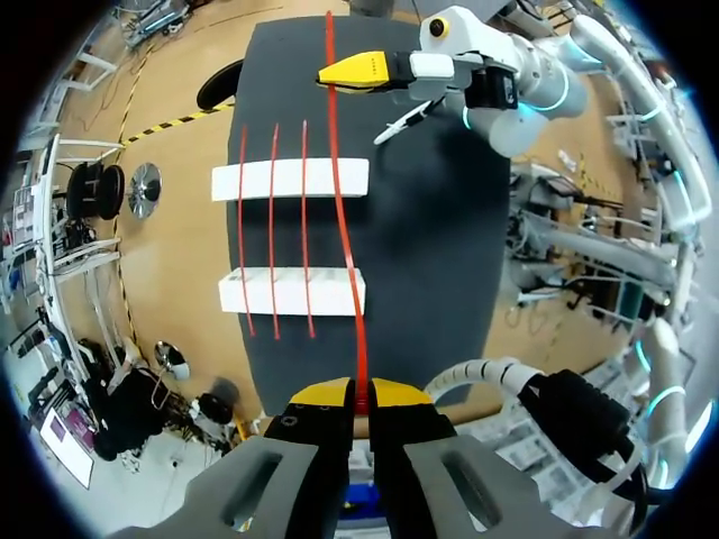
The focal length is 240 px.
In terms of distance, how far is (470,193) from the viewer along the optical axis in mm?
513

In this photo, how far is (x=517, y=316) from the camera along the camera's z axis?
63.80 inches

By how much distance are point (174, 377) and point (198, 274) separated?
3.483ft

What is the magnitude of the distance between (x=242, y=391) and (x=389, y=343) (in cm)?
153.1

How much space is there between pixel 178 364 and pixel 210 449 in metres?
1.149

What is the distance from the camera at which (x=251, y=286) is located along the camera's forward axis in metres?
0.401

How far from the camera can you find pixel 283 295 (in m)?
0.413

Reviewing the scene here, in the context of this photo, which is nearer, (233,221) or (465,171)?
(233,221)

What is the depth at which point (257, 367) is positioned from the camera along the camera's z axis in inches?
22.63

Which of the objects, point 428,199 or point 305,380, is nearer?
point 428,199

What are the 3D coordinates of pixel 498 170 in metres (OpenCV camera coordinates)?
(0.345, -0.279, 0.502)

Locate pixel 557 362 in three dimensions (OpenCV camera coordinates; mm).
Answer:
(2212, 973, 1936)

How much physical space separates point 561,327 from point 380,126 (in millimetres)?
2513

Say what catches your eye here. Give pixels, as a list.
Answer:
- red tape (345, 236)

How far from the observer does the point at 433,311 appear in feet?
1.934

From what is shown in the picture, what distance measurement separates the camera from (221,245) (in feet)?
3.932

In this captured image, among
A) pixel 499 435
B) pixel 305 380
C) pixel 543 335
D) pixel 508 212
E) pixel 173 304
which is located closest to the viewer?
pixel 508 212

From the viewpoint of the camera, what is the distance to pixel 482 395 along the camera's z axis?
184.2cm
